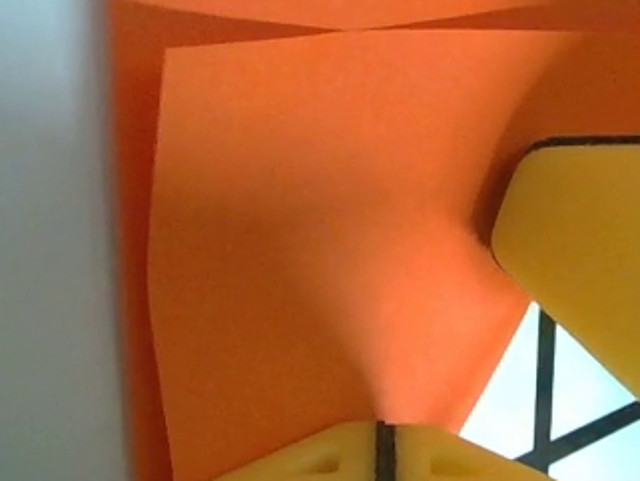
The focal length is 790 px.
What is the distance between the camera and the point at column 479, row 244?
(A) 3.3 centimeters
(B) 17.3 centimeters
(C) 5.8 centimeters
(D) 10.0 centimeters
D

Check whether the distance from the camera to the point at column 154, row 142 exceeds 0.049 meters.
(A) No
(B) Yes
B

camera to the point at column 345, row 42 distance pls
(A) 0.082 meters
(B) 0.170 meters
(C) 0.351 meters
A

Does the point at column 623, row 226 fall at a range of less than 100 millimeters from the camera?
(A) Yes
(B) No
A

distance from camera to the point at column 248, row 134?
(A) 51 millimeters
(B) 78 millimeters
B

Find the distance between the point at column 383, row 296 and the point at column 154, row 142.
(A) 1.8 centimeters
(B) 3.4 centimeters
B

